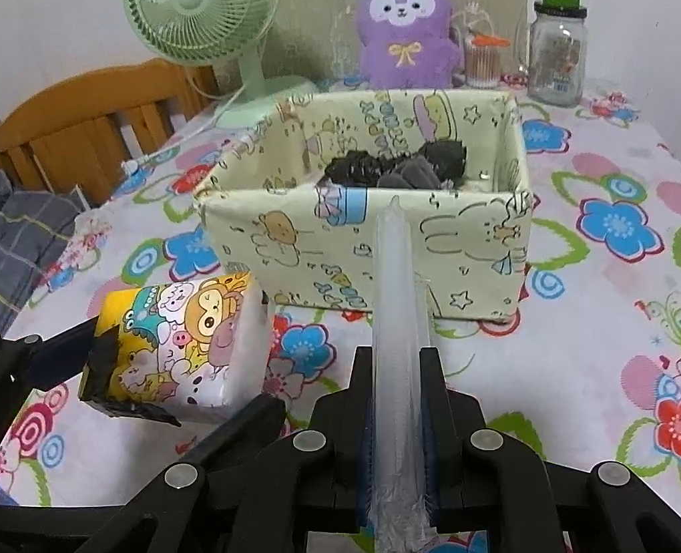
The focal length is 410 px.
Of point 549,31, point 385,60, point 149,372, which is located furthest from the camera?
point 385,60

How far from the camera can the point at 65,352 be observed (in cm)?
13.3

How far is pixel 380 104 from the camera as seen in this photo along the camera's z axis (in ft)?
1.019

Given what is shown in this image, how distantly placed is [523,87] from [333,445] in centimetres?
60.0

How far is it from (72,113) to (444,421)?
1.060 metres

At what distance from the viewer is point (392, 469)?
0.081 metres

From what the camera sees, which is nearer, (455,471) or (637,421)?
(455,471)

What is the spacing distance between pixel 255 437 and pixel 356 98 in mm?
279

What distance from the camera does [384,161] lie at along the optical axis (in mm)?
305

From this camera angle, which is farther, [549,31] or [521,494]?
[549,31]

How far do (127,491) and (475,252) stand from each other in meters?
0.256

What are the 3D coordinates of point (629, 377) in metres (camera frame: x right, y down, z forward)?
(0.171, 0.064, 0.198)

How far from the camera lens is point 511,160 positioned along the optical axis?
0.218 metres

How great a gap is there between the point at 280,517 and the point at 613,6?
72.7 cm

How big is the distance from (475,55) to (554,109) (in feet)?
0.457

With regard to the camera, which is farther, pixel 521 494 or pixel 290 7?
pixel 290 7

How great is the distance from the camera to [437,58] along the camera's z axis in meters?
0.479

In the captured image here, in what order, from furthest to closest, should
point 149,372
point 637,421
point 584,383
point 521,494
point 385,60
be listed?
1. point 385,60
2. point 584,383
3. point 637,421
4. point 149,372
5. point 521,494

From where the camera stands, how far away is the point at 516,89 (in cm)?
51.8

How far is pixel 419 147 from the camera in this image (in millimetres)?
324

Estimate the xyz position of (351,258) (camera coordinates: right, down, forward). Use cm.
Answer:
(0.6, -1.0, 23.1)

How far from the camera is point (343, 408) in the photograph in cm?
9.4

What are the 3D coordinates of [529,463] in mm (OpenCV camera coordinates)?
(35, 37, 67)
